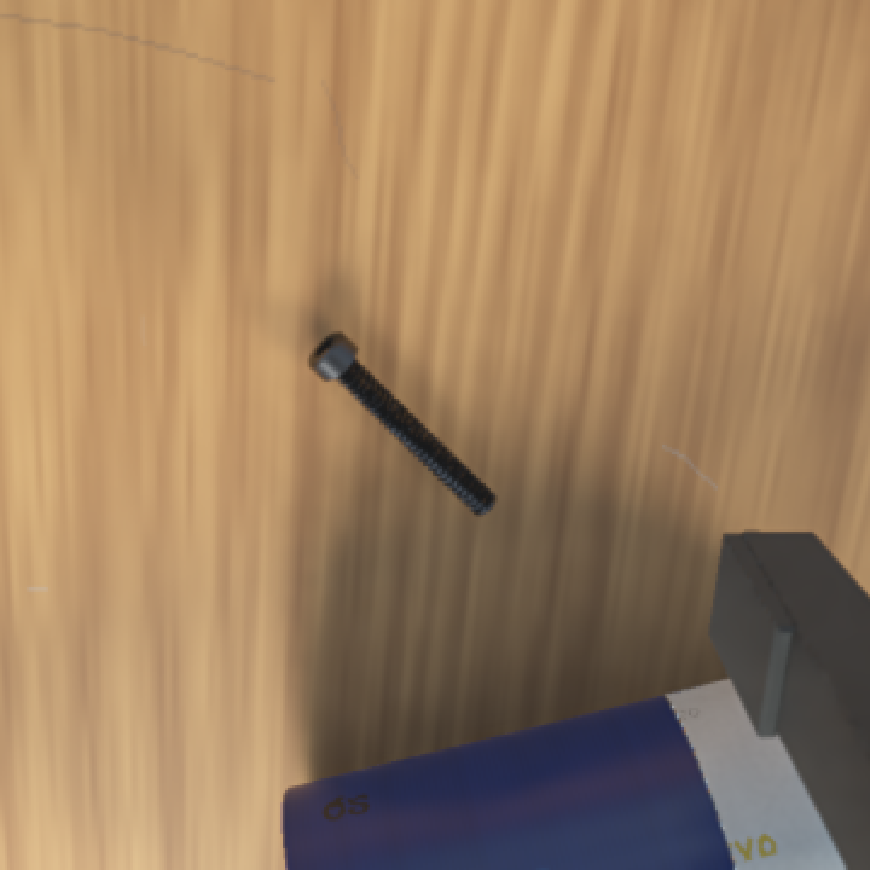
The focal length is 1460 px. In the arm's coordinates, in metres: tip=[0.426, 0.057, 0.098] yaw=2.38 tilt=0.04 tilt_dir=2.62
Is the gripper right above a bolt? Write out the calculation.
Bolt: at (397, 419)
Going straight down, the gripper lands at: (276, 447)
Offset right in the image ≈ 0.011 m
Offset up in the image ≈ 0.004 m
Image right, in the arm's axes = (cos(yaw), sin(yaw)) = (cos(2.38), sin(2.38)) = (-0.724, 0.690)
Image up, in the arm's axes = (-sin(yaw), cos(yaw)) = (-0.690, -0.724)
Move = offset right · image right + offset up · image up = 0.011 · (-0.724, 0.690) + 0.004 · (-0.690, -0.724) = (-0.011, 0.005) m
New position = tip + move = (0.426, 0.057) + (-0.011, 0.005) = (0.415, 0.062) m
Length of the move = √((-0.011)² + 0.005²) = 0.012 m
Lined up (within 0.02 m)? 0.012 < 0.02, so yes
